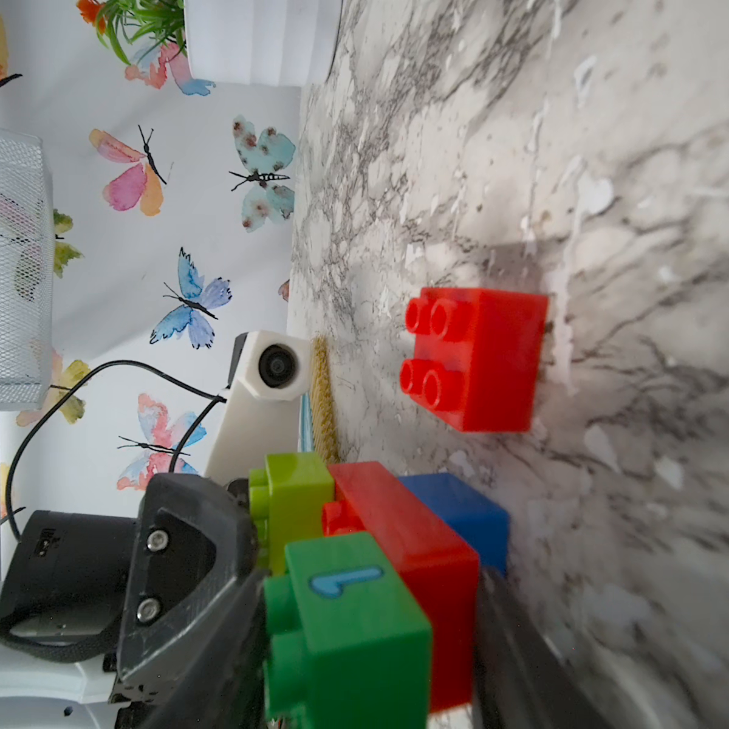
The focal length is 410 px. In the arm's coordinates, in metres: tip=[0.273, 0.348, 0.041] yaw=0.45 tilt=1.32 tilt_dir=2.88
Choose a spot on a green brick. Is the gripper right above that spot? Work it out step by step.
Green brick: pixel (345, 636)
Spot straight below the gripper: (483, 583)
Offset right in the image ≈ 0.032 m (measured in the arm's xy plane; from this camera angle, the point appears left of the landing spot)
Offset up in the image ≈ 0.004 m
Image right, in the arm's axes = (cos(yaw), sin(yaw)) = (cos(0.45), sin(0.45)) = (0.900, 0.435)
Image up, in the arm's axes = (-sin(yaw), cos(yaw)) = (-0.435, 0.900)
Move = offset right × image right + offset up × image up = 0.032 × (0.900, 0.435) + 0.004 × (-0.435, 0.900) = (0.027, 0.018) m
Target = tip + move = (0.273, 0.348) + (0.027, 0.018) = (0.300, 0.366) m
Length of the move = √(0.027² + 0.018²) = 0.032 m
Lined up (within 0.02 m)? 0.032 ≥ 0.02, so no
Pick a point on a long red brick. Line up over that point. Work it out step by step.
Long red brick: pixel (407, 562)
Spot straight below the gripper: (483, 583)
Offset right in the image ≈ 0.018 m (measured in the arm's xy plane; from this camera angle, the point appears left of the landing spot)
Offset up in the image ≈ 0.010 m
Image right, in the arm's axes = (cos(yaw), sin(yaw)) = (cos(0.45), sin(0.45)) = (0.900, 0.435)
Image up, in the arm's axes = (-sin(yaw), cos(yaw)) = (-0.435, 0.900)
Move = offset right × image right + offset up × image up = 0.018 × (0.900, 0.435) + 0.010 × (-0.435, 0.900) = (0.012, 0.017) m
Target = tip + move = (0.273, 0.348) + (0.012, 0.017) = (0.285, 0.365) m
Length of the move = √(0.012² + 0.017²) = 0.021 m
Lined up to begin with (within 0.02 m)? 0.021 ≥ 0.02, so no
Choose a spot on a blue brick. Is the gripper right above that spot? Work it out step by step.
Blue brick: pixel (462, 514)
Spot straight below the gripper: (483, 583)
Offset right in the image ≈ 0.001 m
Offset up in the image ≈ 0.016 m
Image right, in the arm's axes = (cos(yaw), sin(yaw)) = (cos(0.45), sin(0.45)) = (0.900, 0.435)
Image up, in the arm's axes = (-sin(yaw), cos(yaw)) = (-0.435, 0.900)
Move = offset right × image right + offset up × image up = 0.001 × (0.900, 0.435) + 0.016 × (-0.435, 0.900) = (-0.006, 0.015) m
Target = tip + move = (0.273, 0.348) + (-0.006, 0.015) = (0.267, 0.363) m
Length of the move = √((-0.006)² + 0.015²) = 0.016 m
Lined up (within 0.02 m)? 0.016 < 0.02, so yes
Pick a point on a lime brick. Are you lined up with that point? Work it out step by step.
Lime brick: pixel (298, 499)
Spot straight below the gripper: (483, 583)
Offset right in the image ≈ -0.026 m
Offset up in the image ≈ 0.018 m
Image right, in the arm's axes = (cos(yaw), sin(yaw)) = (cos(0.45), sin(0.45)) = (0.900, 0.435)
Image up, in the arm's axes = (-sin(yaw), cos(yaw)) = (-0.435, 0.900)
Move = offset right × image right + offset up × image up = -0.026 × (0.900, 0.435) + 0.018 × (-0.435, 0.900) = (-0.031, 0.005) m
Target = tip + move = (0.273, 0.348) + (-0.031, 0.005) = (0.242, 0.353) m
Length of the move = √((-0.031)² + 0.005²) = 0.031 m
Lined up (within 0.02 m)? 0.031 ≥ 0.02, so no
